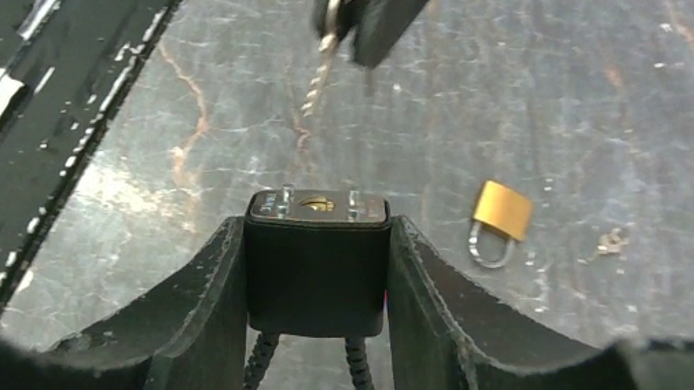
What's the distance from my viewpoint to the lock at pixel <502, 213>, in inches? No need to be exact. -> About 16 in
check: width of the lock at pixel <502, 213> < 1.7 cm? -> No
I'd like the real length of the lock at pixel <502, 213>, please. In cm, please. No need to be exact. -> About 6 cm
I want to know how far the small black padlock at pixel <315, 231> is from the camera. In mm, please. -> About 131 mm
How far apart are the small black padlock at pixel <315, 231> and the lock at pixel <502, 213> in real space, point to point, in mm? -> About 294 mm
